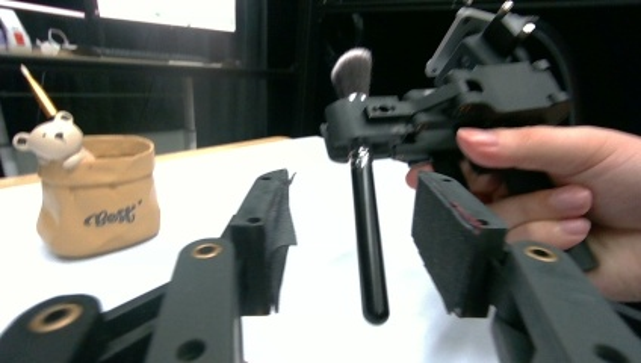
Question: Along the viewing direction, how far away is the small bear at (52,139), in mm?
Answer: 207 mm.

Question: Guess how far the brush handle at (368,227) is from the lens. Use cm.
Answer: 15.3 cm.

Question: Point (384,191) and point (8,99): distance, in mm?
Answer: 1672 mm.

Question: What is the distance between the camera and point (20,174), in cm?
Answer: 134.9 cm.

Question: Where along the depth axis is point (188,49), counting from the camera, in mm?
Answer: 1807 mm.

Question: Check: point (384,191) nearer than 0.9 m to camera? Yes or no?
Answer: Yes.

